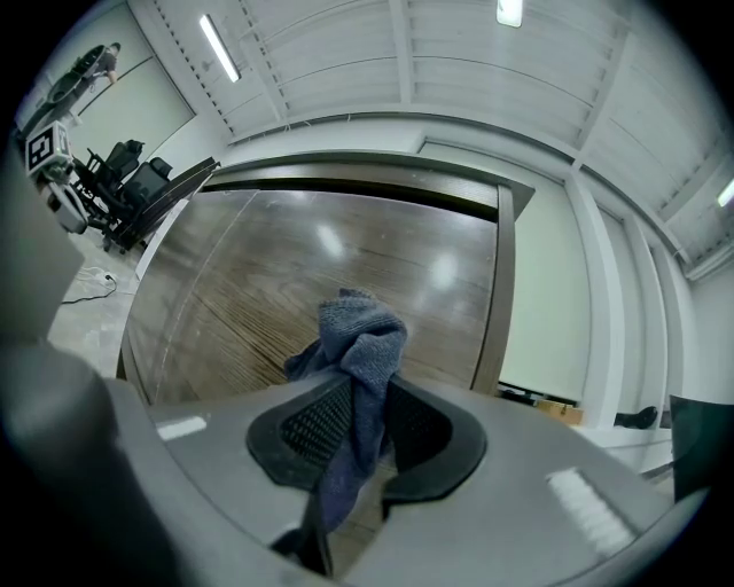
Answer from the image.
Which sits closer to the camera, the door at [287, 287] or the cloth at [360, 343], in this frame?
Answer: The cloth
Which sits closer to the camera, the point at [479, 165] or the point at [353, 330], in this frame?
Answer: The point at [353, 330]
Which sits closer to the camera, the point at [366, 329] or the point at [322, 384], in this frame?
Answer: The point at [322, 384]
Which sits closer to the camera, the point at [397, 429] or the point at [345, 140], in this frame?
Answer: The point at [397, 429]
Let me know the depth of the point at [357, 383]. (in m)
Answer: 0.094 metres
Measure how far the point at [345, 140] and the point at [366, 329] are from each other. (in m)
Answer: 1.902 metres
